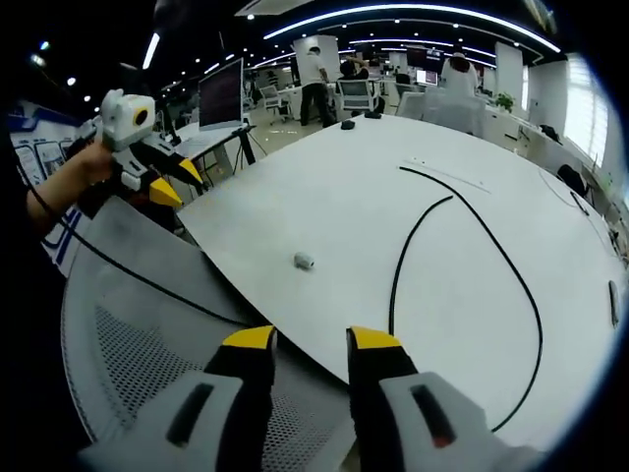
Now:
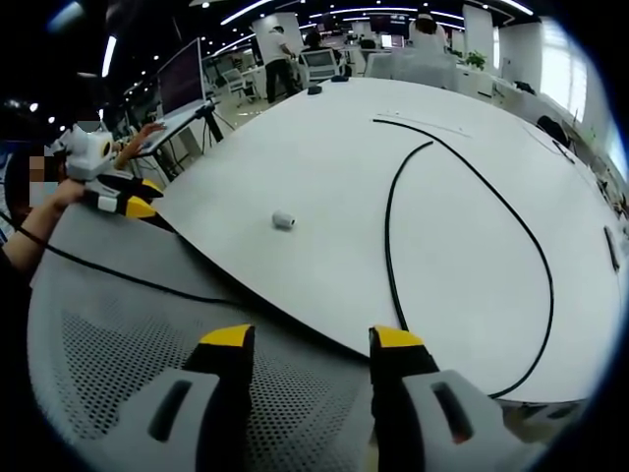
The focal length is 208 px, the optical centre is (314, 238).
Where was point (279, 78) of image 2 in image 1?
[314, 101]
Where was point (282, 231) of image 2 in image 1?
[301, 270]
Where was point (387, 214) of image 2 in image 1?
[398, 267]
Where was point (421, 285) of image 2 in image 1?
[416, 337]
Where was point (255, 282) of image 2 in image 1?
[270, 312]
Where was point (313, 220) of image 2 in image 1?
[330, 264]
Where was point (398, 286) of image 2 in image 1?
[396, 335]
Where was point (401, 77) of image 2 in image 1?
[431, 118]
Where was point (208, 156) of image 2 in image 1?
[239, 178]
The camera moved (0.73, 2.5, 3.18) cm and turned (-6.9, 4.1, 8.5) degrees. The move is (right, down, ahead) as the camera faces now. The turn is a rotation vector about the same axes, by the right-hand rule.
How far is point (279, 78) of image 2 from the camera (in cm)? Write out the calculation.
Match in image 1: (314, 101)
Lens distortion: too large to triangulate
Depth by eye ≈ 280.4 cm
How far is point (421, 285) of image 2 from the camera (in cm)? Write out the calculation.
Match in image 1: (416, 337)
Lens distortion: too large to triangulate
Depth by eye ≈ 21.5 cm
